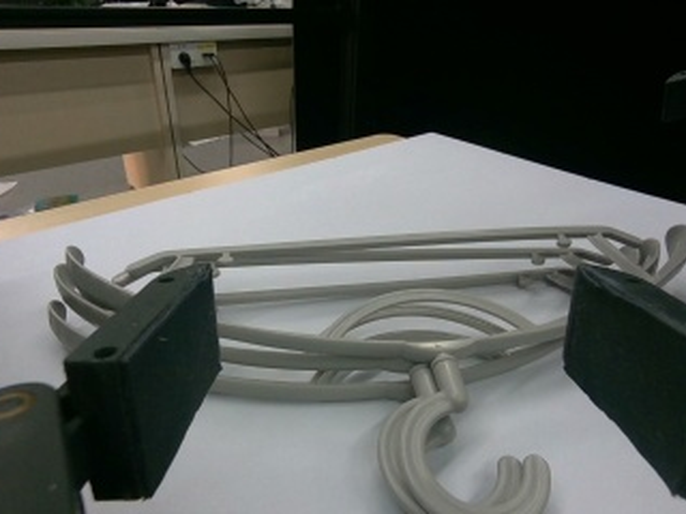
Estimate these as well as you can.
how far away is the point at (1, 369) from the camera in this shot Approx. 0.267 m
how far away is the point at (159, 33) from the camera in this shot Approx. 1.544 m
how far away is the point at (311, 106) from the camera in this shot Approx. 1.572 m
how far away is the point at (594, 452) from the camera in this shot Approx. 0.225 m
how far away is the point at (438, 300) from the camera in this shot Approx. 0.289 m
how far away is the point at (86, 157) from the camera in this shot Approx. 1.602 m
